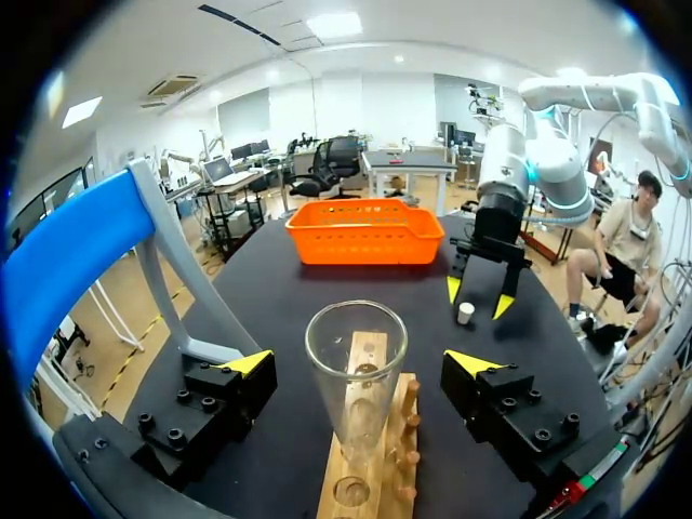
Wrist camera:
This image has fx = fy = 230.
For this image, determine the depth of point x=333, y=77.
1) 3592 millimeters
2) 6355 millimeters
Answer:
1) 3592 millimeters
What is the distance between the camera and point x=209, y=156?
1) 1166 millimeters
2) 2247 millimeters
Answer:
2) 2247 millimeters
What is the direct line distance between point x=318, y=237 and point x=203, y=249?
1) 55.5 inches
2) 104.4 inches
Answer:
2) 104.4 inches
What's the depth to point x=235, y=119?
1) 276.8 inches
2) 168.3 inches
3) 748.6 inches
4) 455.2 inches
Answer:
2) 168.3 inches
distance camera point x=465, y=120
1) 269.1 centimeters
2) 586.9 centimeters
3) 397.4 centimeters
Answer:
3) 397.4 centimeters
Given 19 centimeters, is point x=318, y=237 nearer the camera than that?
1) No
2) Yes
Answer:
1) No
